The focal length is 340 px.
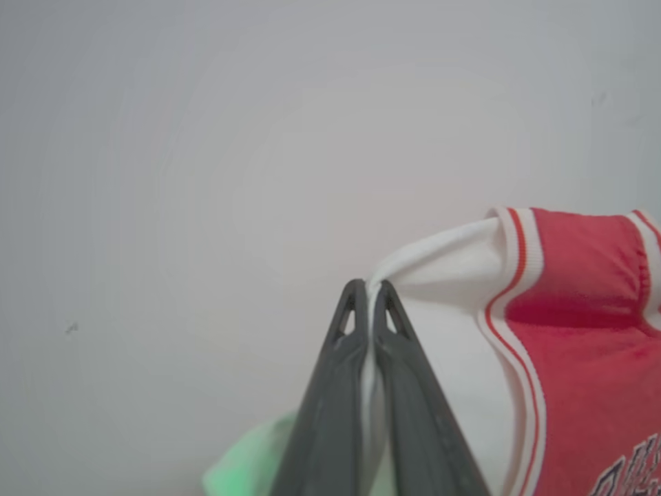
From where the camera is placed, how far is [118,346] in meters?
0.273

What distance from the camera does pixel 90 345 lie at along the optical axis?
27.0 centimetres

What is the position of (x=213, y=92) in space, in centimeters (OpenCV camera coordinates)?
(-8.8, -11.8, 26.4)

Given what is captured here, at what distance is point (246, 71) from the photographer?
266mm

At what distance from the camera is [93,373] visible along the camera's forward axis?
272 mm

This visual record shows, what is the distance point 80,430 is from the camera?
0.896ft

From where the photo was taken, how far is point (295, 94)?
275mm

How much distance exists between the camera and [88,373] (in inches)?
10.67

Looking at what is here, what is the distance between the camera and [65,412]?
0.270m

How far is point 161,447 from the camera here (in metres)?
0.289

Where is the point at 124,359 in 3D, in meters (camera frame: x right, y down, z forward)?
(-0.155, 0.084, 0.274)

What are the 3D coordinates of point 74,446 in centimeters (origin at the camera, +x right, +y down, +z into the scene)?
(-19.3, 15.0, 27.3)
